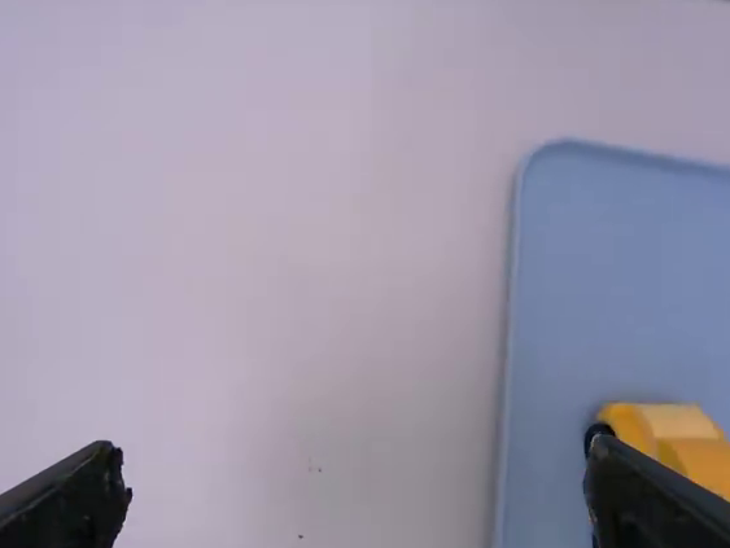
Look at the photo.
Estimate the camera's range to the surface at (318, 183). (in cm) About 30.1 cm.
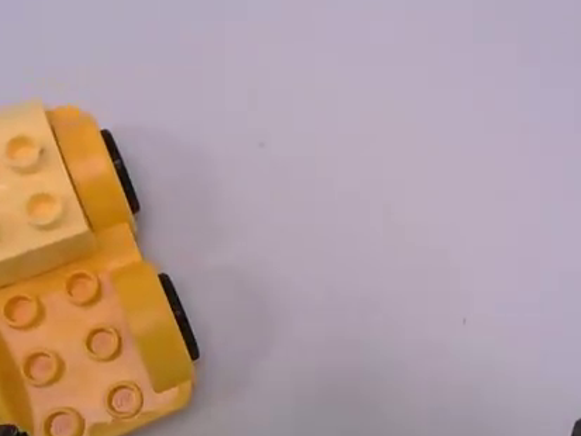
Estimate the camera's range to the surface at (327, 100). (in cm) About 20.4 cm.
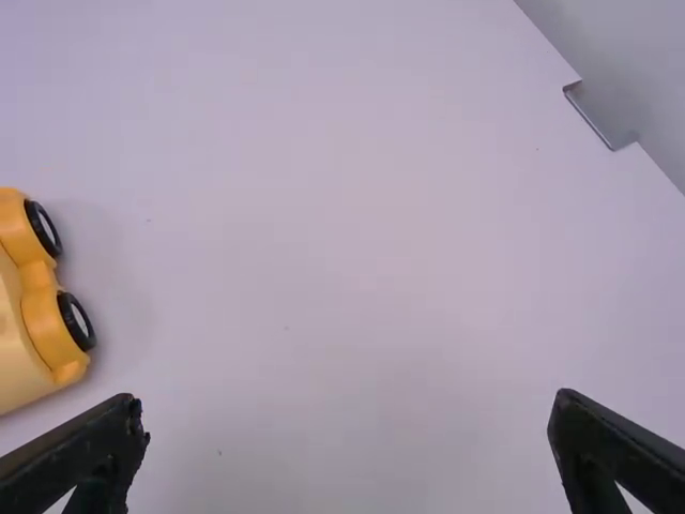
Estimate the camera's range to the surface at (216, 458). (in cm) About 18.1 cm.
